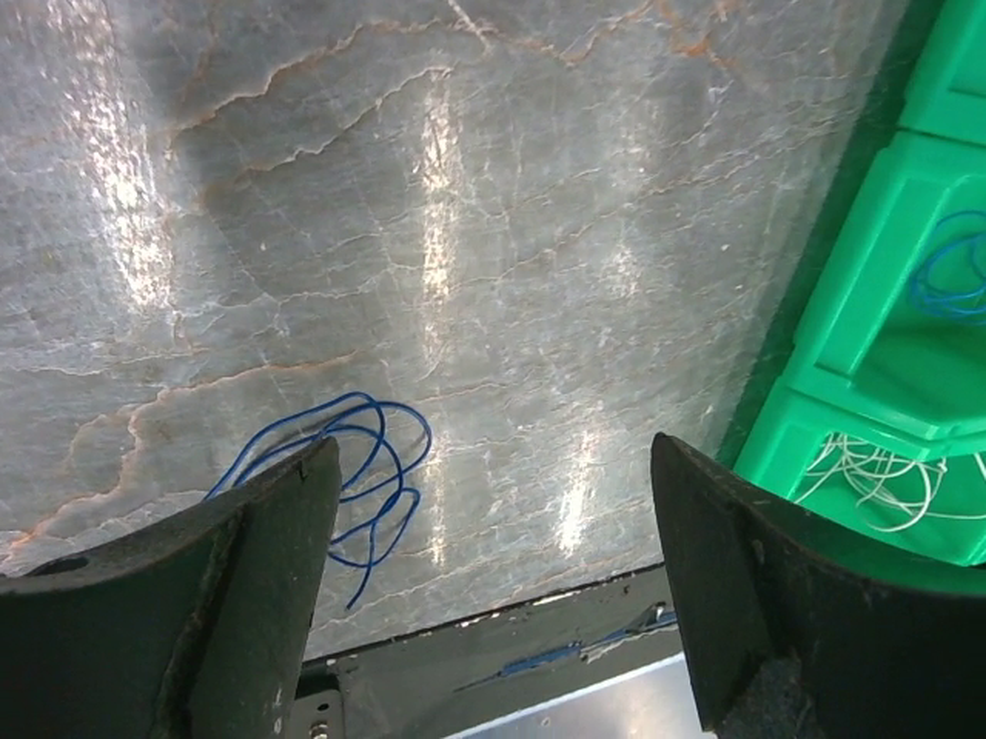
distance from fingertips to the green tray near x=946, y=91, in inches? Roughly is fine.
approx 9 inches

